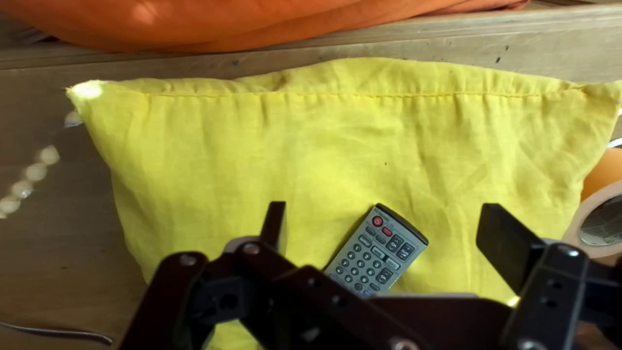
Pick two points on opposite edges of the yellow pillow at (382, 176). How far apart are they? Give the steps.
Physical size ≈ 37.9 cm
Opposite edges: (105, 160), (581, 188)
Size in the image = √((581 − 105)² + (188 − 160)²) = 477 px
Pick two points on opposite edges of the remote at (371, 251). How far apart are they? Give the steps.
Physical size ≈ 4.9 cm
Opposite edges: (351, 236), (401, 274)
Size in the image = √((401 − 351)² + (274 − 236)²) = 63 px
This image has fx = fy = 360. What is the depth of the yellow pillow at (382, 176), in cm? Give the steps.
Depth = focal length × physical size ÷ size in the image = 360 × 37.9 ÷ 477 = 28.6 cm
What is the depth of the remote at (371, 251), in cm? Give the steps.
Depth = focal length × physical size ÷ size in the image = 360 × 4.9 ÷ 63 = 28.0 cm
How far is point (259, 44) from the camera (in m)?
0.285
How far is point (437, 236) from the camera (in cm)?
30.4
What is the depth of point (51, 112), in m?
0.316
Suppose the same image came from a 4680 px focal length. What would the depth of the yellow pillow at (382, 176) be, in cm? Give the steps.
Depth = focal length × physical size ÷ size in the image = 4680 × 37.9 ÷ 477 = 371.8 cm
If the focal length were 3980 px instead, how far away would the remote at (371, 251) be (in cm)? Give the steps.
Depth = focal length × physical size ÷ size in the image = 3980 × 4.9 ÷ 63 = 309.6 cm
